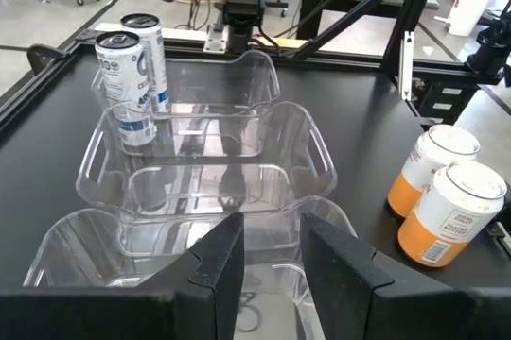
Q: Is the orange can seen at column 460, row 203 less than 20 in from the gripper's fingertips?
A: Yes.
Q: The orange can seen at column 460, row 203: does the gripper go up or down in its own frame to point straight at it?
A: Down.
